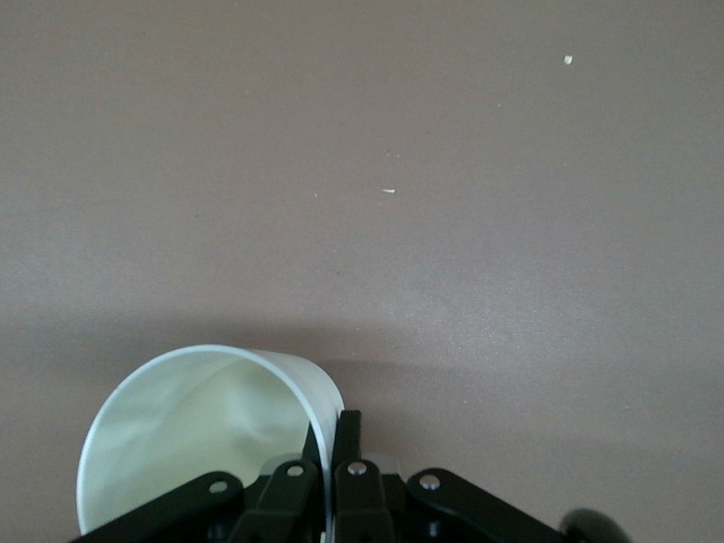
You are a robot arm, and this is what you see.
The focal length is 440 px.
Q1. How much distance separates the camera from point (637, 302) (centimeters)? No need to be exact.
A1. approx. 22 centimeters

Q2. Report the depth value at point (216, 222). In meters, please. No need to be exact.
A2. approx. 0.23 meters

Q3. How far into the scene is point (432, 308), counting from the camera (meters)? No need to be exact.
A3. approx. 0.22 meters

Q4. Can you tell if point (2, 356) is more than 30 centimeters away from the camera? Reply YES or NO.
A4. NO

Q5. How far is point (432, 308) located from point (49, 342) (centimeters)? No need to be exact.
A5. approx. 20 centimeters

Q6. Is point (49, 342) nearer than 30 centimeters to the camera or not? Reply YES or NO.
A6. YES

